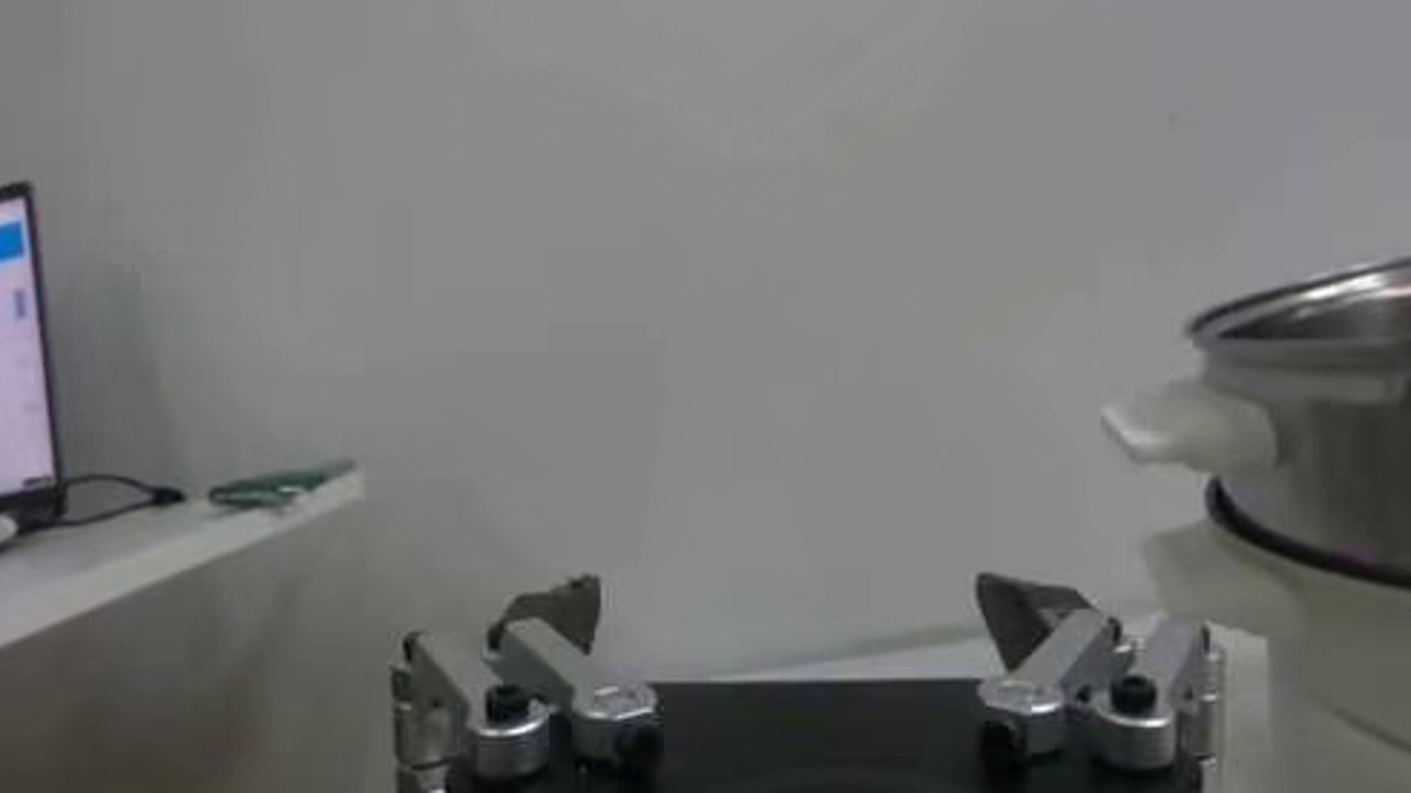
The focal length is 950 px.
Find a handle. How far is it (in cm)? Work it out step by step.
Location: (1188, 426)
Edge pixels: (1105, 410), (1275, 440)
Size in the image = sqrt((1275 - 1105)^2 + (440 - 410)^2) = 173 px
Actual size: about 6.5 cm
Distance from the camera = focal length * actual size / size in the image = 950 * 6.5 / 173 = 35.7 cm
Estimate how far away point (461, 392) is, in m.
0.713
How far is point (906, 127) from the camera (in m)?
0.642
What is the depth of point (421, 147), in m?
0.698
